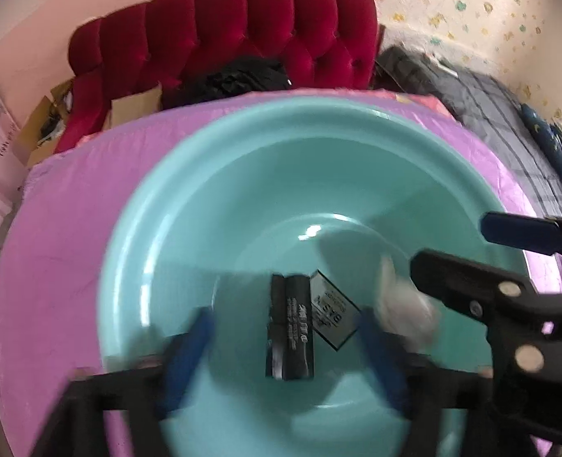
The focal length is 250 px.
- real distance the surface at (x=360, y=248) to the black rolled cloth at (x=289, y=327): 100 mm.
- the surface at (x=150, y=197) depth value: 131 mm.
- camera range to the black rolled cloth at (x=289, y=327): 161 mm.
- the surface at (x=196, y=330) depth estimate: 93 mm.
